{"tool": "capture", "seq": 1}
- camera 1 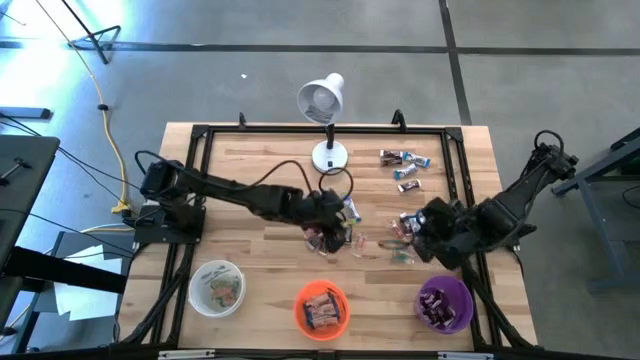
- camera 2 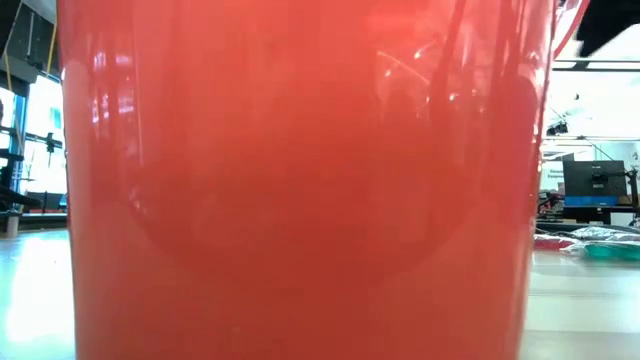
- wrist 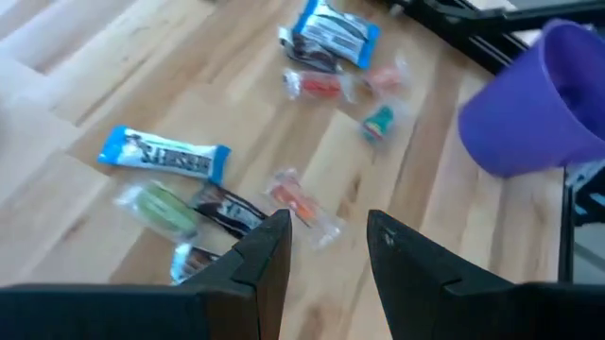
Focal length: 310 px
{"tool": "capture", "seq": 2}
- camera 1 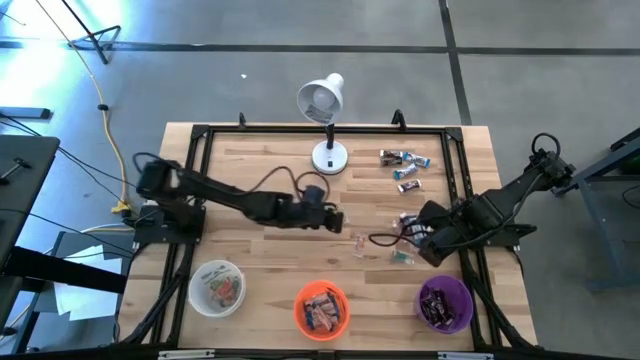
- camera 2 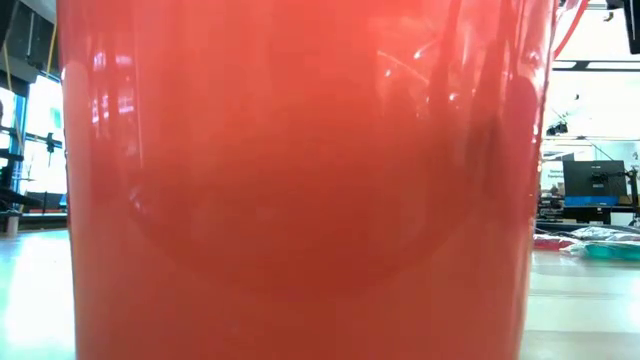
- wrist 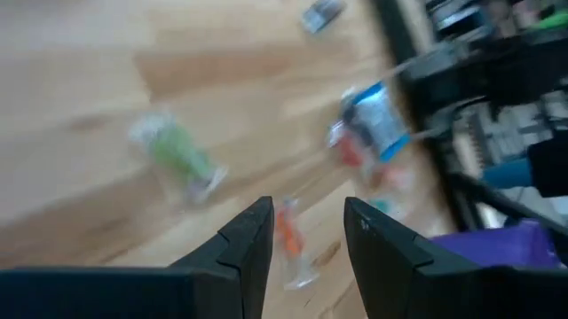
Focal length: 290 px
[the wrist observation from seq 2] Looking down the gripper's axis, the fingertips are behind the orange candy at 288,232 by 123 mm.
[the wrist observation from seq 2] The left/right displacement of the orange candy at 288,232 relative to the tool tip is 8 mm to the left.
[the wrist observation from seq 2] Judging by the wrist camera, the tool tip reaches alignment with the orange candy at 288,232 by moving down.
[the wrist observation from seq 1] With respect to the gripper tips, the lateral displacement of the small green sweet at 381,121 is 72 mm to the right.
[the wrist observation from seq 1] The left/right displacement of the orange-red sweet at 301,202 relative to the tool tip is 14 mm to the left.
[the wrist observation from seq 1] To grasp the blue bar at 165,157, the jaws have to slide left.
